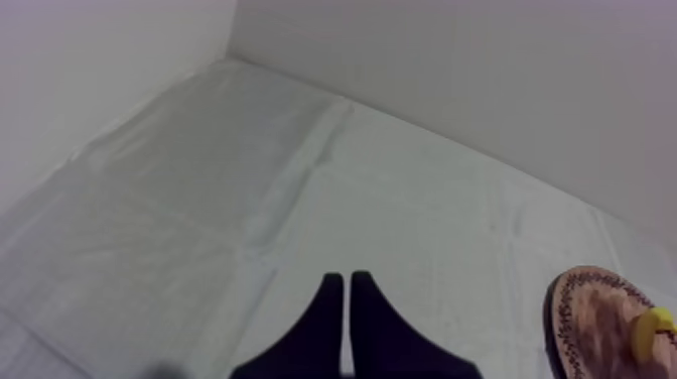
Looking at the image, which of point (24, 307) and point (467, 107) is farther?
point (467, 107)

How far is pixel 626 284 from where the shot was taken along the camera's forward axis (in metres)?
0.46

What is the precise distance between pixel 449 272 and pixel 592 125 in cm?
43.3

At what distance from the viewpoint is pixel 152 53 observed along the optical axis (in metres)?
0.47

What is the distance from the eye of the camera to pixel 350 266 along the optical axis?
377mm

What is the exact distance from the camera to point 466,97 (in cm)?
61.7

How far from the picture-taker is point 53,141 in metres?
0.35

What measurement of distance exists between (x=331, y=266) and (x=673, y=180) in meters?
0.76

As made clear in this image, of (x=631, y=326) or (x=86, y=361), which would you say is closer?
(x=86, y=361)

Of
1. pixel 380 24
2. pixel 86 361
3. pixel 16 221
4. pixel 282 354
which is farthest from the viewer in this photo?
pixel 380 24

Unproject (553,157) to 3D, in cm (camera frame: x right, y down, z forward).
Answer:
(39.1, -6.4, 63.0)

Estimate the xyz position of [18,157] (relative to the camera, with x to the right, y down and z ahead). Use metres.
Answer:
(-0.328, -0.036, 0.299)

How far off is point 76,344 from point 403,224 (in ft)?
1.18

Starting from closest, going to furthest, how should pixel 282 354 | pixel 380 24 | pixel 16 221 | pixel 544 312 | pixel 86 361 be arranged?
pixel 282 354, pixel 86 361, pixel 16 221, pixel 544 312, pixel 380 24

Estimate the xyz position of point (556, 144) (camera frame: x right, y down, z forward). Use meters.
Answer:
(0.391, -0.086, 0.617)

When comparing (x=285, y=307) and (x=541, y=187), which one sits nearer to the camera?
(x=285, y=307)

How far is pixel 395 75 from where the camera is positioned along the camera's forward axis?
627 millimetres

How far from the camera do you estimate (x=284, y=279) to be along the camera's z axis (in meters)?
0.34

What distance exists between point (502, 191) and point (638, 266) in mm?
316

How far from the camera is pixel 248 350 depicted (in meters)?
0.28

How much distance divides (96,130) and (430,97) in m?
0.51

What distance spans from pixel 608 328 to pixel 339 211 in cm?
37.6

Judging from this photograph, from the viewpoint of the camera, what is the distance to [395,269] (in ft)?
1.27
